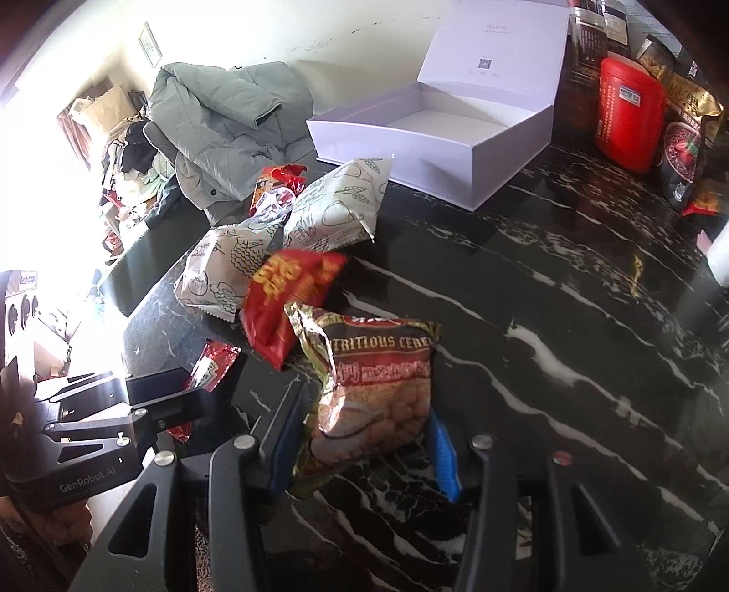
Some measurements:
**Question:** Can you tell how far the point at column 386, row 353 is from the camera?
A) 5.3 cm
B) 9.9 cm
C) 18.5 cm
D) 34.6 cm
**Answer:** B

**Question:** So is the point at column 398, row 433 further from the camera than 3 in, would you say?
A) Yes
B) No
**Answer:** A

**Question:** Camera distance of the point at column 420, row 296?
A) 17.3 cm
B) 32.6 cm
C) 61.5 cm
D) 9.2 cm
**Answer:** A

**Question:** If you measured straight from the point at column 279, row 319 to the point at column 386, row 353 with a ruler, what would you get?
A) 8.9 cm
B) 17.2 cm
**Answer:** A

